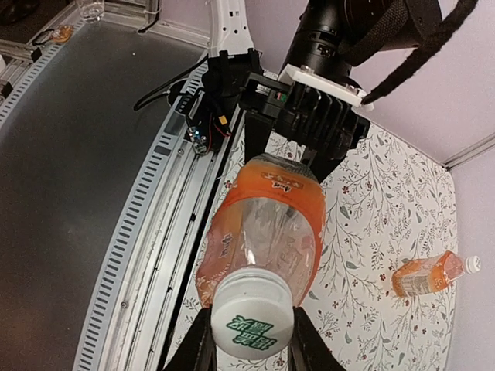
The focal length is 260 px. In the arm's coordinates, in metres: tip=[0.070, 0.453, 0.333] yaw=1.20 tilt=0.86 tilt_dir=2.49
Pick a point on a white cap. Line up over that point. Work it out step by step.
White cap: pixel (251, 311)
Going straight down, the gripper lands at: (252, 318)
Gap right in the image ≈ -0.006 m
Gap up in the image ≈ 0.005 m
Image right, in the arm's axes = (cos(yaw), sin(yaw)) = (cos(1.20), sin(1.20)) = (0.362, 0.932)
Image up, in the arm's axes = (-sin(yaw), cos(yaw)) = (-0.932, 0.362)
Move = gap right × image right + gap up × image up = -0.006 × (0.362, 0.932) + 0.005 × (-0.932, 0.362) = (-0.007, -0.004) m
Target = tip + move = (0.070, 0.453) + (-0.007, -0.004) = (0.063, 0.449) m
Distance to move = √((-0.007)² + (-0.004)²) = 0.008 m
Already lined up (within 0.02 m)? 0.008 < 0.02, so yes
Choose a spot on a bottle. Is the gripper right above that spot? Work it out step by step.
Bottle: pixel (257, 272)
Going straight down, the gripper lands at: (252, 318)
Gap right in the image ≈ -0.002 m
Gap up in the image ≈ 0.019 m
Image right, in the arm's axes = (cos(yaw), sin(yaw)) = (cos(1.20), sin(1.20)) = (0.362, 0.932)
Image up, in the arm's axes = (-sin(yaw), cos(yaw)) = (-0.932, 0.362)
Move = gap right × image right + gap up × image up = -0.002 × (0.362, 0.932) + 0.019 × (-0.932, 0.362) = (-0.018, 0.005) m
Target = tip + move = (0.070, 0.453) + (-0.018, 0.005) = (0.052, 0.458) m
Distance to move = √((-0.018)² + 0.005²) = 0.019 m
Lined up (within 0.02 m)? 0.019 < 0.02, so yes
